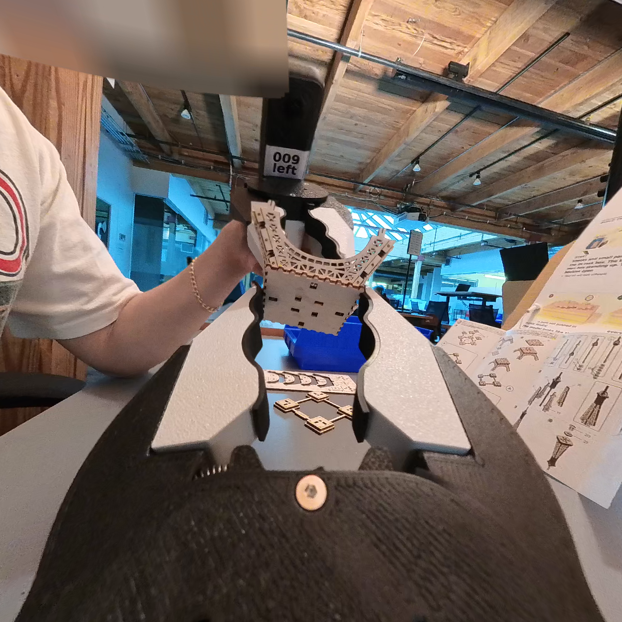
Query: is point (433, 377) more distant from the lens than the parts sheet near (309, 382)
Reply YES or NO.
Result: NO
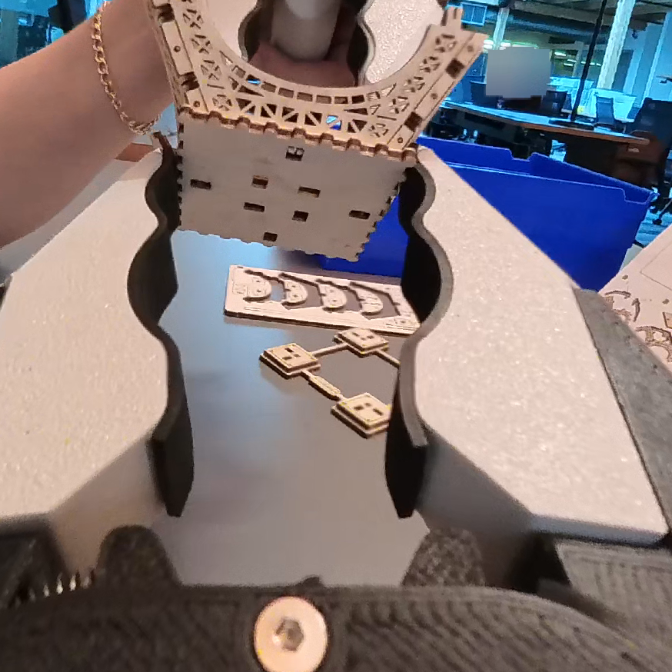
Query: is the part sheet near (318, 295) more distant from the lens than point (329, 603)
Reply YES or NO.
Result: YES
